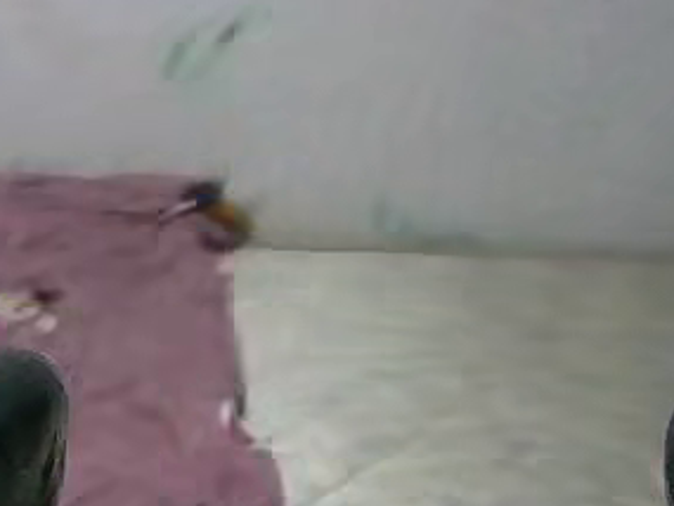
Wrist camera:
Is the surface at <296, 464> nearer the camera than the surface at <493, 386> is? True or false?
true
how far is the surface at <348, 466> from the surface at <258, 308> in real life
Use inches. Round it.
approx. 15in
Tell me how far it is between the surface at <57, 445> and the surface at <337, 422>. Use inches. Round it.
approx. 33in
the surface at <337, 422> vs the surface at <258, 308>, which is further away
the surface at <258, 308>
Which is nearer to us in this shot, the surface at <57, 445> or the surface at <348, 466>?
the surface at <57, 445>
how far away is the surface at <547, 497> from the surface at <296, 464>
Use inches. Round it.
approx. 9in
How far does the surface at <547, 497> lie from the point of view of this shot? Use inches. Round it.
approx. 33in
